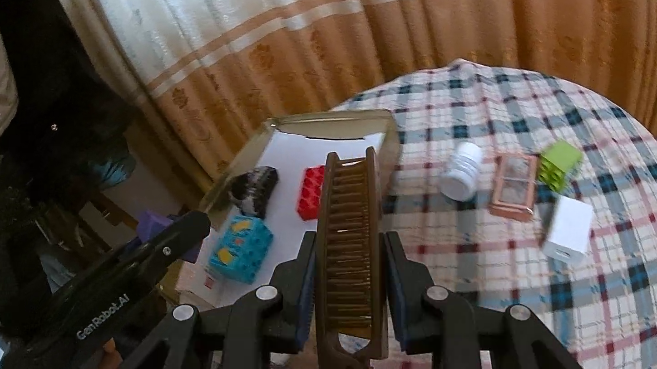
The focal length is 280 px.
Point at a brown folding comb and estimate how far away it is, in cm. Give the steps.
Pixel: (349, 250)
Edges: (316, 266), (382, 263)
Apparent size = sqrt((382 - 316)**2 + (266 - 263)**2) = 66 px
Physical size ~ 2.4 cm
Depth = focal length * physical size / apparent size = 280 * 2.4 / 66 = 10.2 cm
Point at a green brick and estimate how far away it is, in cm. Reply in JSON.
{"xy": [559, 166], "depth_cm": 20.6}
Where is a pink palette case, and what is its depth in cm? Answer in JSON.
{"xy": [514, 191], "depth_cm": 22.6}
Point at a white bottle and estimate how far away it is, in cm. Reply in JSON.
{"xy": [461, 171], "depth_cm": 24.5}
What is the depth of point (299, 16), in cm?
55.8
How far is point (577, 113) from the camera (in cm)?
26.2
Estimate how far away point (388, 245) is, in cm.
10.3
